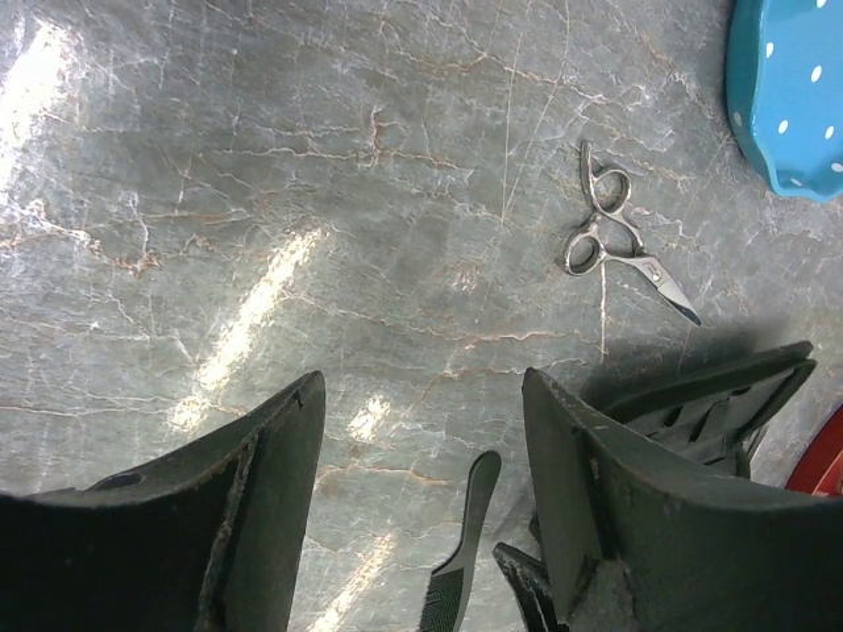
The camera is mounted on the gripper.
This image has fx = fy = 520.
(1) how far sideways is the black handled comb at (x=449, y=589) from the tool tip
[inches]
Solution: 0.6 to the right
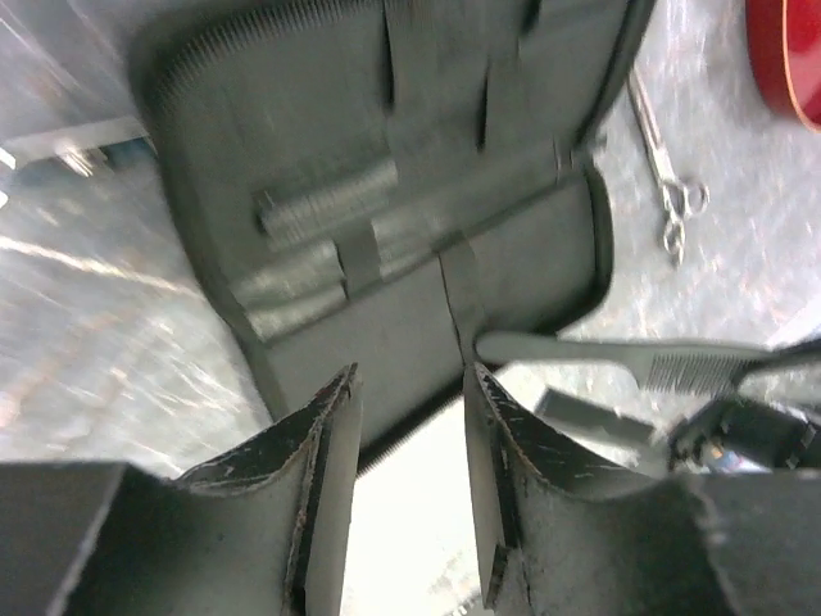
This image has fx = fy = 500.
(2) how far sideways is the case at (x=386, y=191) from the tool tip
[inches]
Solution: 0.4 to the left
